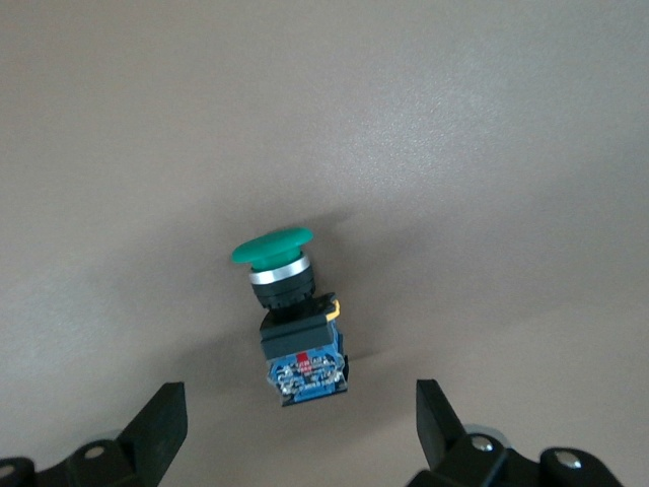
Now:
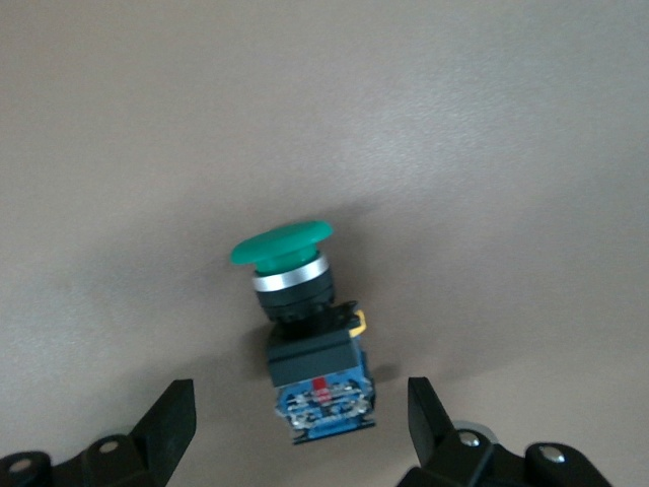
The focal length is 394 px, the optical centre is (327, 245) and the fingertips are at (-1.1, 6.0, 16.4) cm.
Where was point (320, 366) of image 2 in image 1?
[303, 344]
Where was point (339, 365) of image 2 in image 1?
[317, 343]
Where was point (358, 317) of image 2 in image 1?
[334, 304]
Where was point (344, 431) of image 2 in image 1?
[322, 396]
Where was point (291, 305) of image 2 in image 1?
[279, 295]
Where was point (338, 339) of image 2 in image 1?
[317, 322]
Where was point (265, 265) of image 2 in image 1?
[259, 263]
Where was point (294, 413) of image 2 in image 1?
[282, 381]
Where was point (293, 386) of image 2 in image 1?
[281, 359]
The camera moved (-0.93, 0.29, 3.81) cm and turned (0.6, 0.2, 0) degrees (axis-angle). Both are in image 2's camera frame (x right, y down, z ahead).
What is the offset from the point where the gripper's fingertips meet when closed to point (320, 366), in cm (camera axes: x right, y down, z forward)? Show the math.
Same point in image 1: (303, 344)
Lens distortion: small
With the camera's turn undone = (303, 344) rotated by (-0.6, -0.2, 0) degrees = (302, 348)
Parallax in x = 302 - 320 = -18 px
Pixels from centre = 302 - 327 = -25 px
Depth = (focal length · move right - pixels from centre · move ahead) / parallax = (394 · (-0.93) - (-25) · 3.81) / (-18) = (-366.42 - (-95.25)) / (-18) = -271.17 / (-18) = 15.1 cm
Right of the camera = (x - centre x) · depth / focal length = (320 - 327) · 15.1 / 394 = -0.3 cm
Down from the camera = (y - centre y) · depth / focal length = (366 - 245) · 15.1 / 394 = 4.6 cm
From the fingertips = (right, down, depth) - fingertips = (-0.3, 4.6, 15.1) - (-1.1, 6.0, 16.4) = (0.8, -1.4, -1.3) cm
Would the fingertips close on that exact spot? maybe
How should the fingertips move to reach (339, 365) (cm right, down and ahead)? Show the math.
Same point in image 1: (317, 343)
Lens distortion: small
With the camera's turn undone = (317, 343) rotated by (-0.6, -0.2, 0) degrees = (316, 347)
Parallax in x = 316 - 339 = -23 px
Pixels from centre = 316 - 327 = -11 px
Depth = (focal length · move right - pixels from centre · move ahead) / parallax = (394 · (-0.93) - (-11) · 3.81) / (-23) = (-366.42 - (-41.91)) / (-23) = -324.51 / (-23) = 14.1 cm
Right of the camera = (x - centre x) · depth / focal length = (339 - 327) · 14.1 / 394 = 0.4 cm
Down from the camera = (y - centre y) · depth / focal length = (365 - 245) · 14.1 / 394 = 4.3 cm
From the fingertips = (right, down, depth) - fingertips = (0.4, 4.3, 14.1) - (-1.1, 6.0, 16.4) = (1.5, -1.7, -2.3) cm
Would the fingertips close on that exact spot? no
